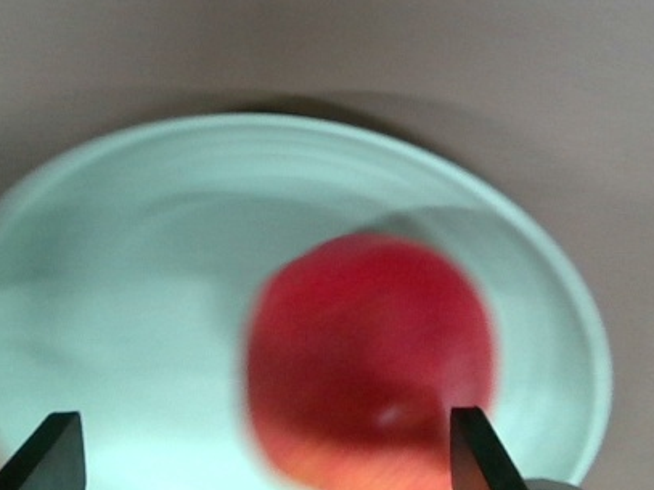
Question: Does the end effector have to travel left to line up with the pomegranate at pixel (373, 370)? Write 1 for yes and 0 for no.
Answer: 0

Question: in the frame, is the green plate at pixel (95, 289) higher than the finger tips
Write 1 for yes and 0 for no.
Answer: 1.

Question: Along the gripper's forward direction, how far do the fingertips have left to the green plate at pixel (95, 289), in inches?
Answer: 2.6 inches.

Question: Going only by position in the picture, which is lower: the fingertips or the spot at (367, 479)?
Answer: The spot at (367, 479).

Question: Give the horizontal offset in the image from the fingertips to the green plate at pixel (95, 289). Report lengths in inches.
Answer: Left by 2.6 inches.

